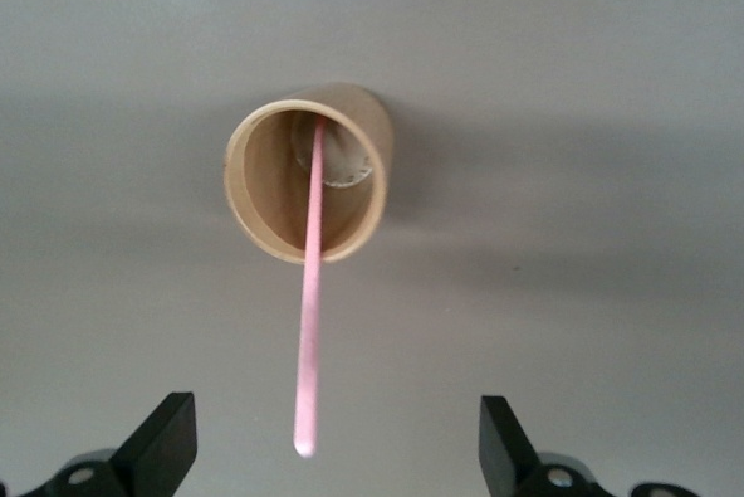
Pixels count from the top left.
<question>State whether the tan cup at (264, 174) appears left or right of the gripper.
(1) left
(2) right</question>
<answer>(1) left</answer>
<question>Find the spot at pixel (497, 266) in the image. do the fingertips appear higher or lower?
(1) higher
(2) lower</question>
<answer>(2) lower</answer>
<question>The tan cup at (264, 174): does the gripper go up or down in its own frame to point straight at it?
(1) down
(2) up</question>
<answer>(2) up</answer>
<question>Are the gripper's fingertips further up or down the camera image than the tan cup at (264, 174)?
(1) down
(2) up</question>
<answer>(1) down</answer>
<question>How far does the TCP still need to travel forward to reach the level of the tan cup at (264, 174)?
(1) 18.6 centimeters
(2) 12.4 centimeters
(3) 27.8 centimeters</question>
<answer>(2) 12.4 centimeters</answer>
